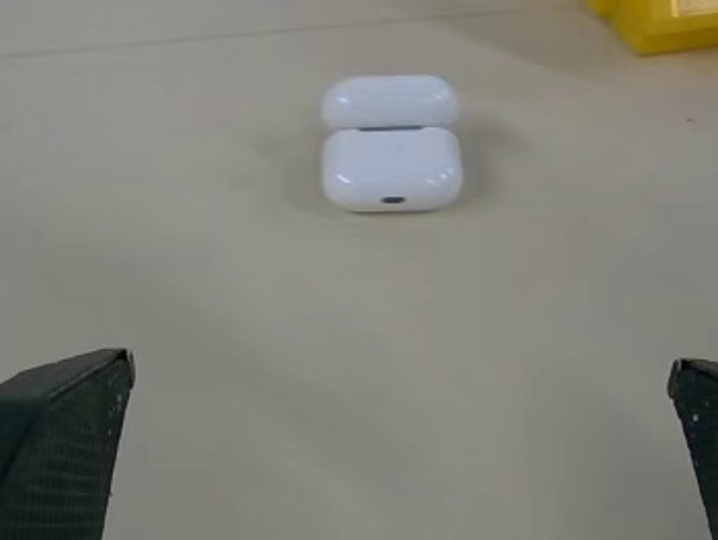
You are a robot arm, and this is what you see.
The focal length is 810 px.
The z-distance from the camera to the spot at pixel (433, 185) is 28.6 cm.
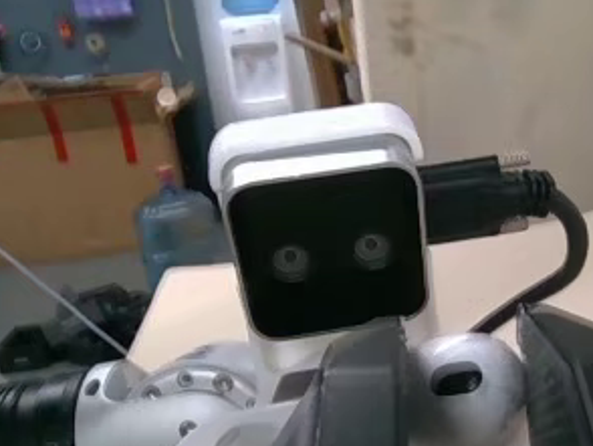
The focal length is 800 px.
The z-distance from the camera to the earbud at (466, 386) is 9.6 cm.
